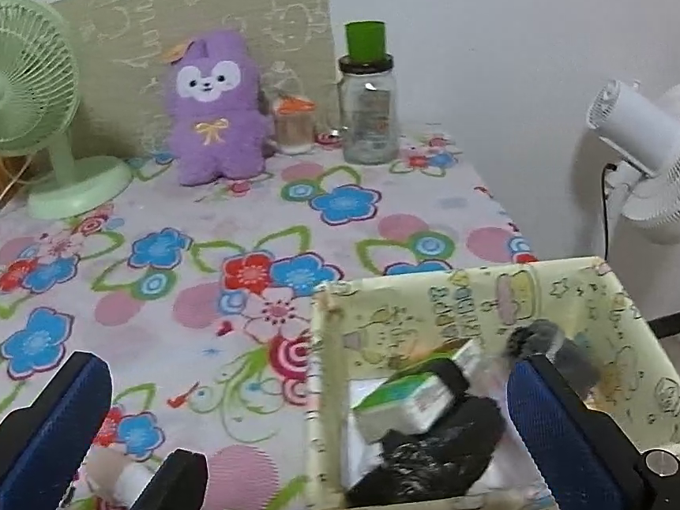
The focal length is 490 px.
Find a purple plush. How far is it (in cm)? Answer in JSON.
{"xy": [222, 130], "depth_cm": 62.2}
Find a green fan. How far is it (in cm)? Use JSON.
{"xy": [2, 58], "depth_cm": 45.6}
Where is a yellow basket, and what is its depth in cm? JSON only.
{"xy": [366, 326], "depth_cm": 30.1}
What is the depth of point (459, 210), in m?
0.529
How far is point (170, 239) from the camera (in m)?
0.536
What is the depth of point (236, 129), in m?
0.627
